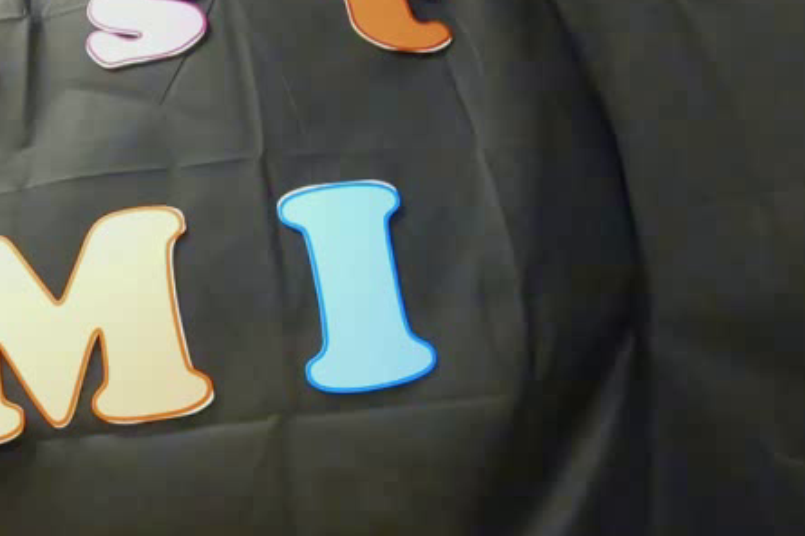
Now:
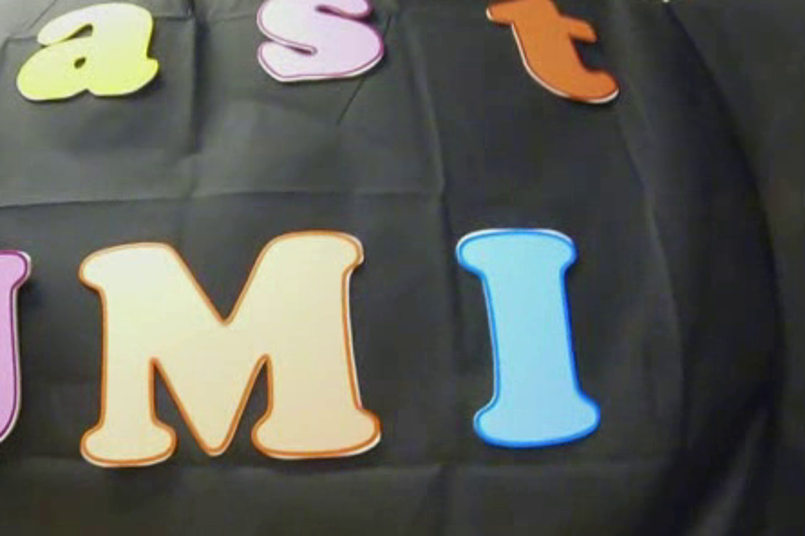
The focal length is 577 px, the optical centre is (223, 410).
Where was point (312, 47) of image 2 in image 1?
[137, 32]
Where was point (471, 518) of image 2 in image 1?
[312, 466]
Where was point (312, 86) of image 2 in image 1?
[136, 68]
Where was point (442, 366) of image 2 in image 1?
[269, 322]
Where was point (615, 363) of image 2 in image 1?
[449, 302]
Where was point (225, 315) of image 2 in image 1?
[58, 296]
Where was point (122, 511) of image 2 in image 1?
out of view
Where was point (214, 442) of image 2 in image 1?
[58, 416]
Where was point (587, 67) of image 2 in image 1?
[418, 19]
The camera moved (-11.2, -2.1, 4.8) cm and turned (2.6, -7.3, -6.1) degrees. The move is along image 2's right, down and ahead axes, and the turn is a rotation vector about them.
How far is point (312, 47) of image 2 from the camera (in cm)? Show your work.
Same point in image 1: (137, 32)
Lens distortion: too large to triangulate
Depth by eye ≈ 73.4 cm
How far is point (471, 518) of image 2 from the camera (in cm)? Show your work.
Same point in image 1: (312, 466)
Lens distortion: too large to triangulate
Depth by eye ≈ 68.9 cm
